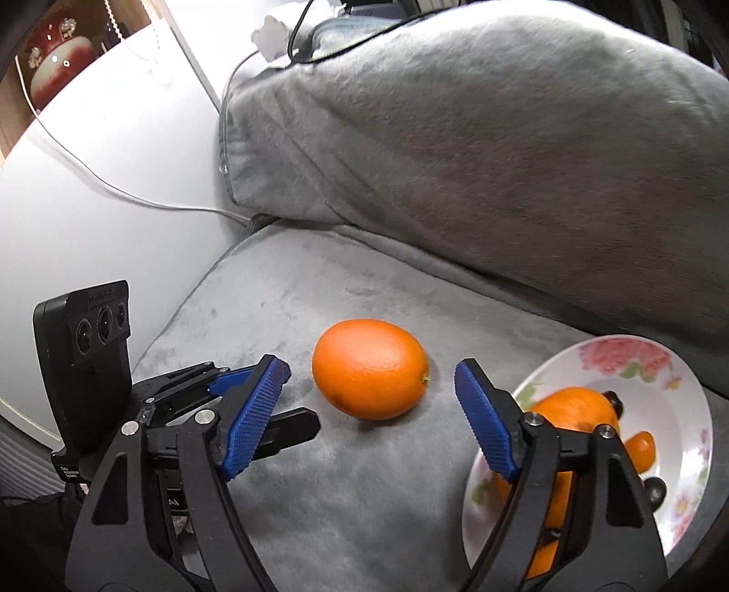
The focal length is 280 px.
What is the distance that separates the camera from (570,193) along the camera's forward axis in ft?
0.32

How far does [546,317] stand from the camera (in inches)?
7.12

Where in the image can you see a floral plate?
[638, 360]

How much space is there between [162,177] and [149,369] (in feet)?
0.87

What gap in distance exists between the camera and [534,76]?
7.4cm

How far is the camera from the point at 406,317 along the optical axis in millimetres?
224

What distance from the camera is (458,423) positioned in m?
0.16

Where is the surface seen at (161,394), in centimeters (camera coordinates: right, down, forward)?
(-13.6, 7.1, 14.0)

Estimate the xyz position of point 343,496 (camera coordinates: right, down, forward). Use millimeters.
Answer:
(-15, 140, 150)

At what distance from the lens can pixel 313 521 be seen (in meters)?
0.14

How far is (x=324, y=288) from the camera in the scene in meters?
0.28

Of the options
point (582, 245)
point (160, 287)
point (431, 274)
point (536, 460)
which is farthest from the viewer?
point (160, 287)

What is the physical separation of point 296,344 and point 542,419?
0.21 metres

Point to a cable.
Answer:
(119,191)

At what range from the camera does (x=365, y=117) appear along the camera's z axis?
0.497ft

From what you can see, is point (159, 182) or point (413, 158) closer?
point (413, 158)

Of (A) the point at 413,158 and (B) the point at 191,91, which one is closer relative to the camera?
(A) the point at 413,158

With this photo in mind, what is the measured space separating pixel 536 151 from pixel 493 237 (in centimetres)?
7.0

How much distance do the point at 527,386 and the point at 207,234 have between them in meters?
0.42
